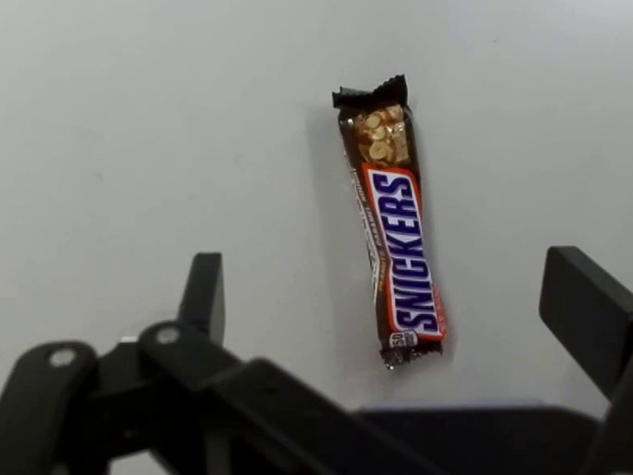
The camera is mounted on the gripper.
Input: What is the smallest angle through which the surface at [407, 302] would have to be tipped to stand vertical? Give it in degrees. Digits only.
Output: 85
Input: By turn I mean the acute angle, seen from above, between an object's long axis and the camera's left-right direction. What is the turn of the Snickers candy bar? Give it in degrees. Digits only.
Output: 79
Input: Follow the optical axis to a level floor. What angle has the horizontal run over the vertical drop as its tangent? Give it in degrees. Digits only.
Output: 14
